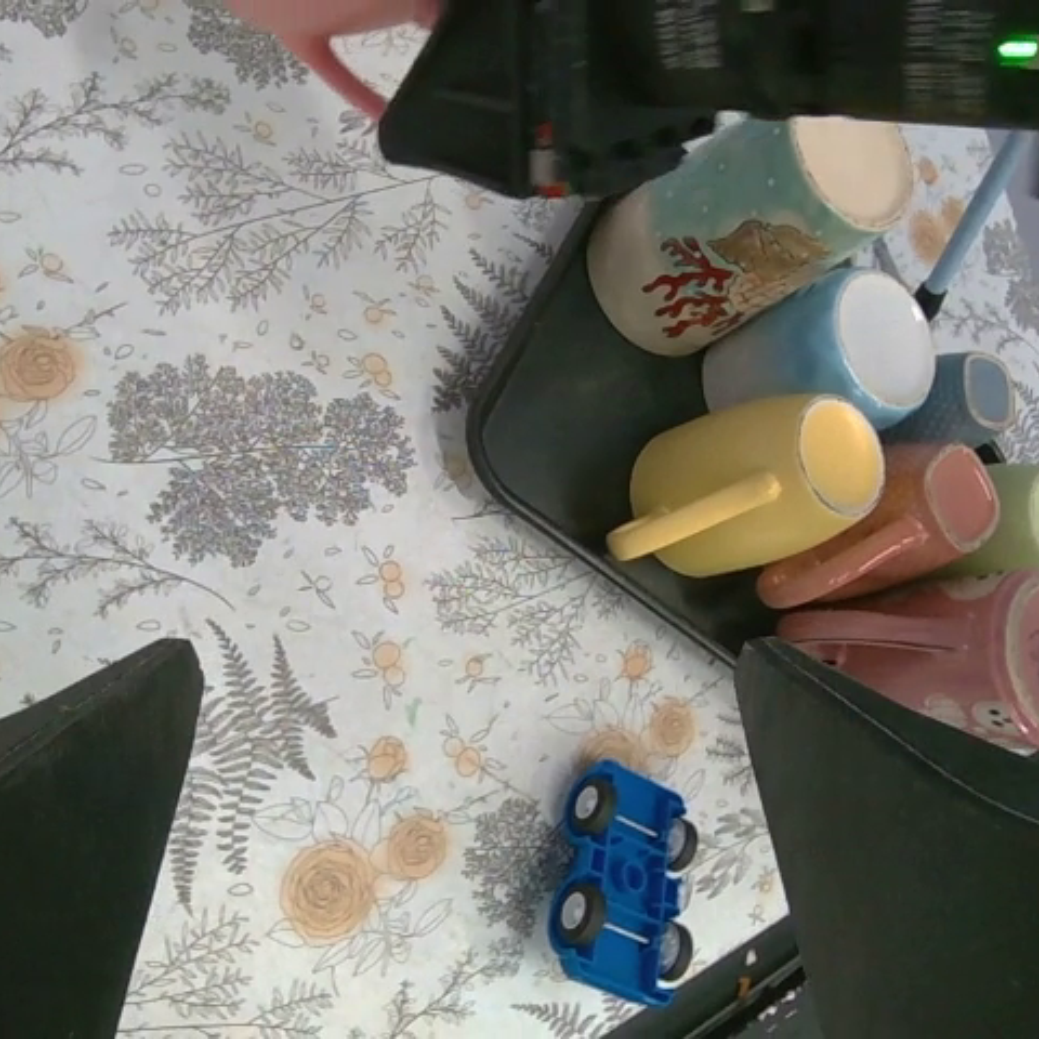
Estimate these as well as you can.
[request] Sweeping your gaze up the frame from its lower edge, which would you notice first, the handle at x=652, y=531 or the blue mug at x=843, y=345?
[reply] the handle
[request] For a person standing where the camera is and facing the same way, which hand, left or right, is nearer to the blue mug at x=843, y=345?
[reply] right
[request] Which side of the handle is the blue mug at x=843, y=345 not on, right or left?
[reply] left
[request] Would a gripper starting at the left edge of the image have more or less risk of hitting the pink mug at x=931, y=520 than one at the right edge?
[reply] less
[request] When the handle is pulled away from the pink mug at x=931, y=520, which side of the handle goes first, left or right?
[reply] left
